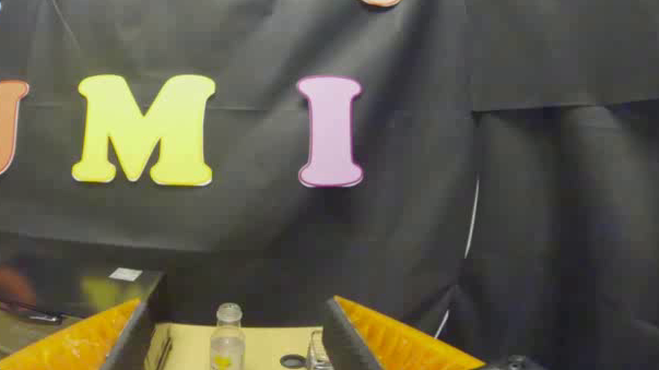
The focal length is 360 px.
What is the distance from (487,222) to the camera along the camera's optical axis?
890 mm

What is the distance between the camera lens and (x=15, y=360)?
0.063 meters

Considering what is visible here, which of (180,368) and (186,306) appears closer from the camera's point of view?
(180,368)

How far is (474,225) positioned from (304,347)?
23.44 inches

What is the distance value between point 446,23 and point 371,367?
104.8 centimetres

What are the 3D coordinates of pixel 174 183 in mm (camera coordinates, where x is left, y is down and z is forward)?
(370, -1, 782)

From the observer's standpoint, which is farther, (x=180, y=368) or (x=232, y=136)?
(x=232, y=136)

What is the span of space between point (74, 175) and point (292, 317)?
717mm

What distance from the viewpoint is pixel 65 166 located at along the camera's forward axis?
0.687 m

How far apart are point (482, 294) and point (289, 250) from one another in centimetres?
56.4

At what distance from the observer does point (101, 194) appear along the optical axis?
0.730 metres

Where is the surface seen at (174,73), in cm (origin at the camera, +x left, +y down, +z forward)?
(36.8, -31.5, 75.8)

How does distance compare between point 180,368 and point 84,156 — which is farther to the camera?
point 84,156

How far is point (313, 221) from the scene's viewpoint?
0.867 meters

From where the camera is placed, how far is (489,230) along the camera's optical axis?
2.905 feet

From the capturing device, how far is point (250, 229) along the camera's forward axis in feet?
2.723

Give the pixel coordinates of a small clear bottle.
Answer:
(226, 345)

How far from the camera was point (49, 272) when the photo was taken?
0.476 m
